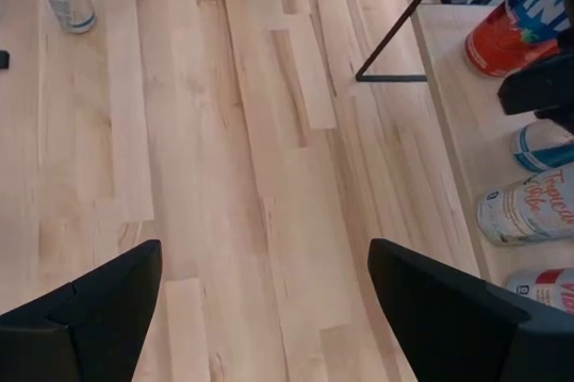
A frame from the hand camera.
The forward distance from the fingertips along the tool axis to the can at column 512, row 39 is 266 millimetres.
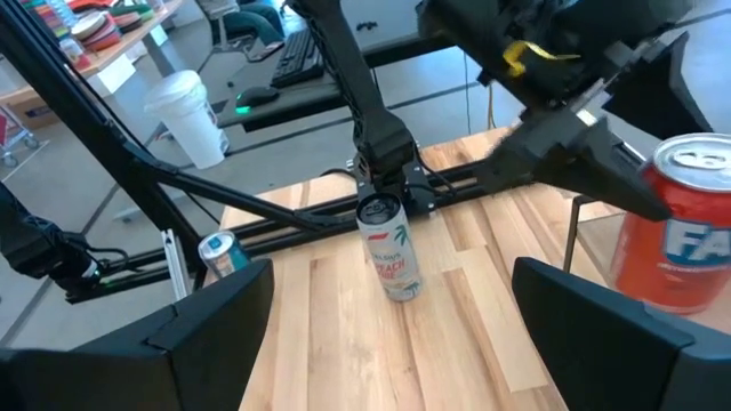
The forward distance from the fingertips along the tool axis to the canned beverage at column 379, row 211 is 303 millimetres.
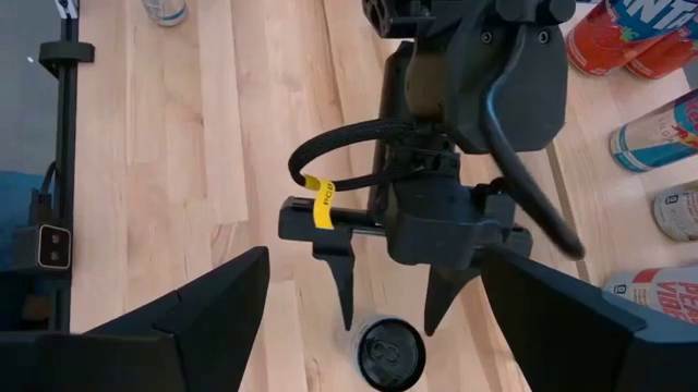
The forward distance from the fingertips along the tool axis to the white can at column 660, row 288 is 130 millimetres.
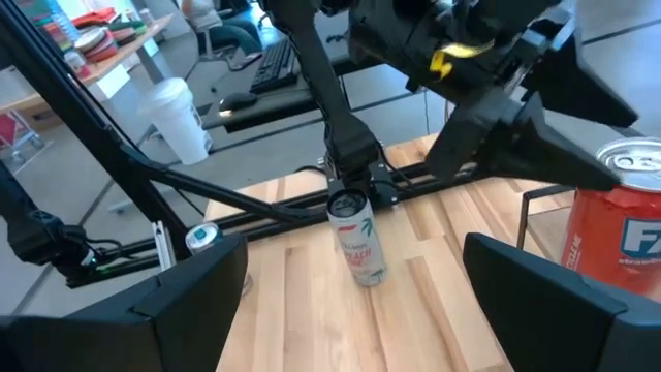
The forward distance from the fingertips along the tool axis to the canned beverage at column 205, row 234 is 349 millimetres.
